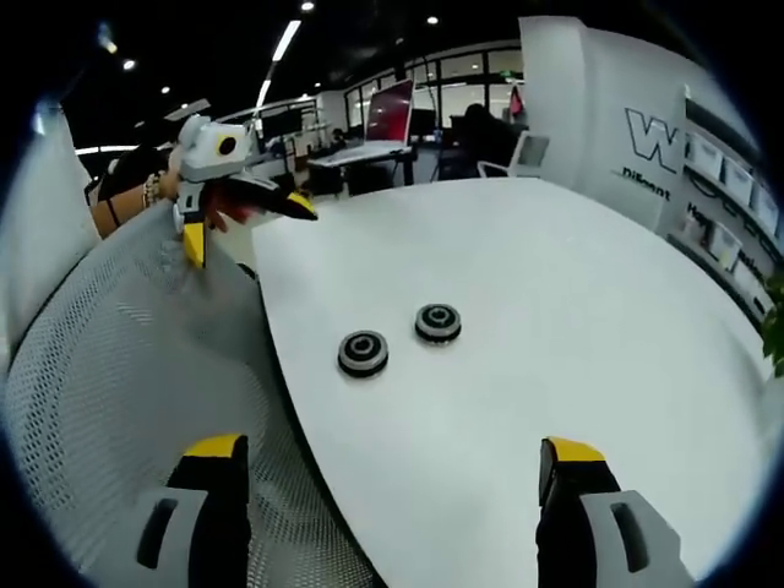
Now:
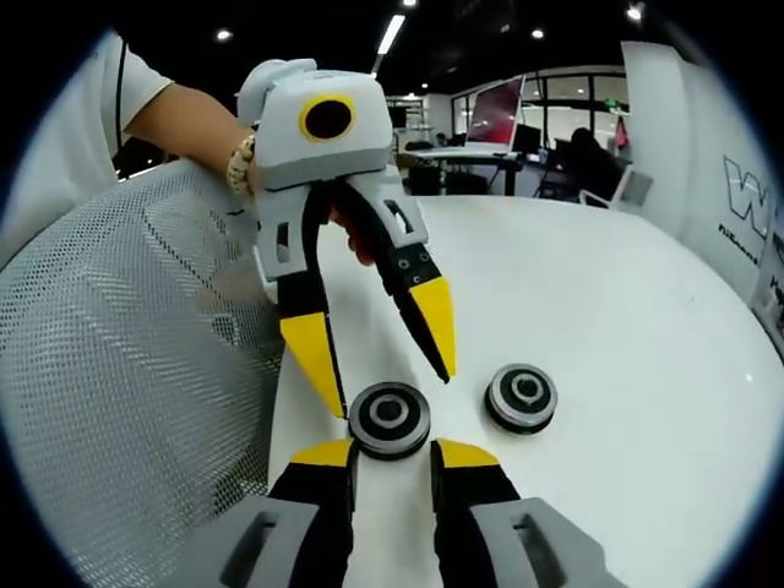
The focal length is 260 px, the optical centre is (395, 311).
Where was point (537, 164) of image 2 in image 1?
[433, 145]
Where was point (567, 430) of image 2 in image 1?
[474, 337]
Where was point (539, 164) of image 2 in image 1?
[435, 144]
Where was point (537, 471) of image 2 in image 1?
[461, 361]
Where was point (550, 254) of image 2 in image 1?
[446, 229]
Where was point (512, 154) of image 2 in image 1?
[408, 148]
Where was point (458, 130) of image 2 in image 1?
[353, 122]
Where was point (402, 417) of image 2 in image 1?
[370, 347]
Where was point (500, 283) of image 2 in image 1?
[409, 259]
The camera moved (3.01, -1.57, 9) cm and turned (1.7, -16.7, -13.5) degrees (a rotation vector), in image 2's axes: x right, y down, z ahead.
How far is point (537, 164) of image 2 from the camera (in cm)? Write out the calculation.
Same point in image 1: (433, 145)
Lens distortion: too large to triangulate
Depth by eye: about 156.6 cm
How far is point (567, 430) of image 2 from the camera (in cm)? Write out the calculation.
Same point in image 1: (474, 337)
Lens distortion: too large to triangulate
Depth by eye: about 12.1 cm
